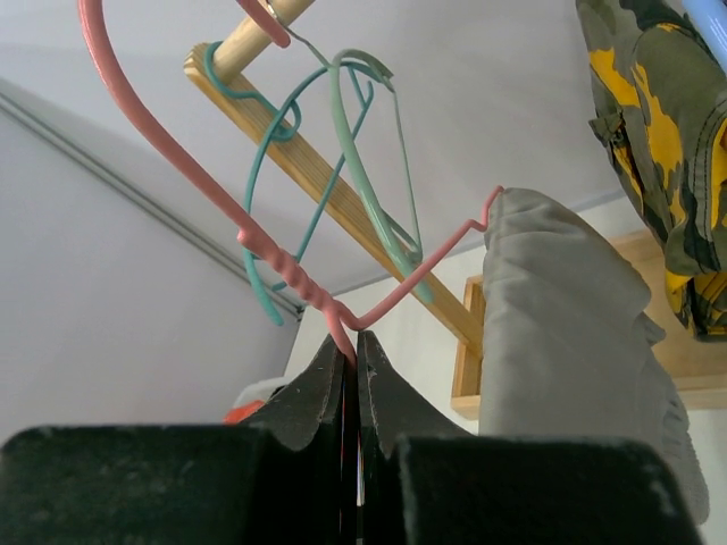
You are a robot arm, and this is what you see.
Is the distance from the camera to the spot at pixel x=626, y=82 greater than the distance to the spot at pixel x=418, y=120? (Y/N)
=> N
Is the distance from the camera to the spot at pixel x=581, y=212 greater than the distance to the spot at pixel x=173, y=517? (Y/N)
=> Y
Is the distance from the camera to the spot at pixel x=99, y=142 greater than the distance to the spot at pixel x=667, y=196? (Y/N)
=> Y
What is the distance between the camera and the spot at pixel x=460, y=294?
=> about 84.5 centimetres
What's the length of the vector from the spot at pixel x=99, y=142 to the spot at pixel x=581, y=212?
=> about 93.8 centimetres
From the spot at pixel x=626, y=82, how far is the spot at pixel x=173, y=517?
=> about 43.6 centimetres
